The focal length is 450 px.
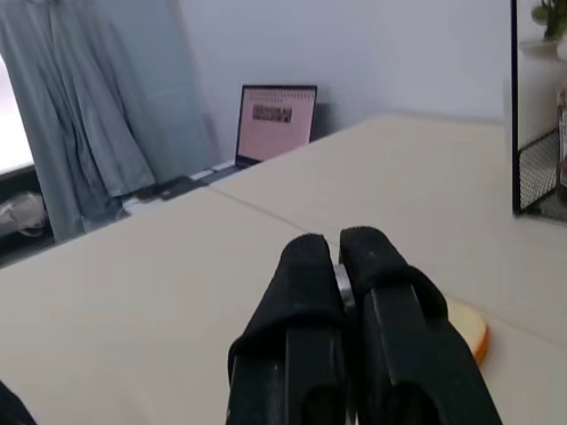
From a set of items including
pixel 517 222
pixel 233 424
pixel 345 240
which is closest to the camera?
pixel 233 424

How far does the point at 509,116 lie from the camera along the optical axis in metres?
0.381

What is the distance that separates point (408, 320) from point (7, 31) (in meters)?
1.261

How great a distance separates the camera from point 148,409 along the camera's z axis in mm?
299

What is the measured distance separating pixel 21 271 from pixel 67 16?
32.30 inches

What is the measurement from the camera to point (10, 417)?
19.4cm

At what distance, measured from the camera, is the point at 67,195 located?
3.807 ft

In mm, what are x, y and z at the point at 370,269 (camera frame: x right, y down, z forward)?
(14, 9, 73)

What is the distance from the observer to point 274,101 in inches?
46.13

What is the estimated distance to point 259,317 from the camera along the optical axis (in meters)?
0.067

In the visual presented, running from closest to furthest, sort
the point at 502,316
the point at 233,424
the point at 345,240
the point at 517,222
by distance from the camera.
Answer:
the point at 233,424 → the point at 345,240 → the point at 502,316 → the point at 517,222

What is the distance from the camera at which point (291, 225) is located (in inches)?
20.84

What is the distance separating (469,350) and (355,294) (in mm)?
19

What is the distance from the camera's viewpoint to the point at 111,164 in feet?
3.927

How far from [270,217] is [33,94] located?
828 mm

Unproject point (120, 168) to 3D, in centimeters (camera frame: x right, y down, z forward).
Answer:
(-43.9, -12.0, 121.9)

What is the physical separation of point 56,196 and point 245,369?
4.079 ft

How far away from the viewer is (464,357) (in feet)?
0.205

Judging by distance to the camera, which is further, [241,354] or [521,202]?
[521,202]

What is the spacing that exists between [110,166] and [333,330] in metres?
1.230

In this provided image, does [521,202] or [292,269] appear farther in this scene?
[521,202]

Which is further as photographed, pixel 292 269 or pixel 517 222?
pixel 517 222

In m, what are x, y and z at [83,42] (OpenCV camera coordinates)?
(-0.507, -0.433, 1.139)
